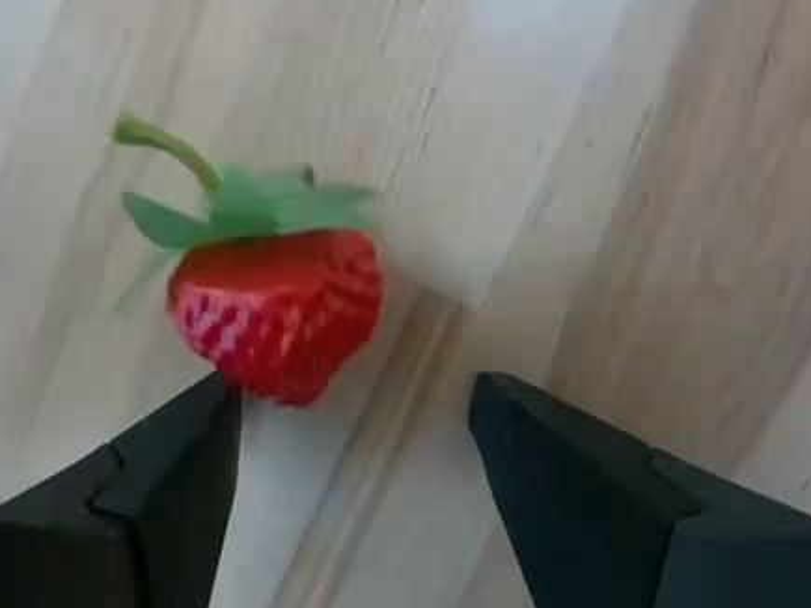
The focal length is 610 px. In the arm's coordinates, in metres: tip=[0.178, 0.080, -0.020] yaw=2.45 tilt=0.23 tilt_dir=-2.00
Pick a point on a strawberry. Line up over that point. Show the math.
Strawberry: at (278, 280)
Going straight down, the gripper lands at: (373, 400)
Gap right in the picture ≈ -0.014 m
Gap up in the picture ≈ 0.023 m
Picture right, in the arm's axes = (cos(yaw), sin(yaw)) = (cos(2.45), sin(2.45)) = (-0.770, 0.638)
Picture up, in the arm's axes = (-sin(yaw), cos(yaw)) = (-0.638, -0.770)
Move = gap right * picture right + gap up * picture up = -0.014 * (-0.770, 0.638) + 0.023 * (-0.638, -0.770) = (-0.004, -0.027) m
Target = tip + move = (0.178, 0.080) + (-0.004, -0.027) = (0.174, 0.053) m
Distance to move = sqrt((-0.004)^2 + (-0.027)^2) = 0.027 m
Already lined up (within 0.02 m)? 0.027 >= 0.02, so no
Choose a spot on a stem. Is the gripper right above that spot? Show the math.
Stem: at (137, 131)
Going straight down, the gripper lands at: (373, 400)
Gap right in the picture ≈ -0.040 m
Gap up in the picture ≈ 0.047 m
Picture right, in the arm's axes = (cos(yaw), sin(yaw)) = (cos(2.45), sin(2.45)) = (-0.770, 0.638)
Picture up, in the arm's axes = (-sin(yaw), cos(yaw)) = (-0.638, -0.770)
Move = gap right * picture right + gap up * picture up = -0.040 * (-0.770, 0.638) + 0.047 * (-0.638, -0.770) = (0.001, -0.062) m
Target = tip + move = (0.178, 0.080) + (0.001, -0.062) = (0.179, 0.018) m
Distance to move = sqrt(0.001^2 + (-0.062)^2) = 0.062 m
Lined up (within 0.02 m)? 0.062 >= 0.02, so no
